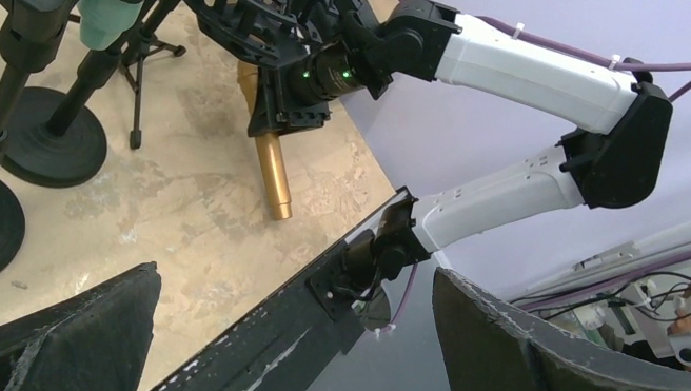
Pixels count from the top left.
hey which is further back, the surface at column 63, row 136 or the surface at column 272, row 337 Looks like the surface at column 272, row 337.
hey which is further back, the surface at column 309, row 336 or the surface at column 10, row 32 Looks like the surface at column 309, row 336.
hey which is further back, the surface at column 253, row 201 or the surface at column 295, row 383 Looks like the surface at column 253, row 201.
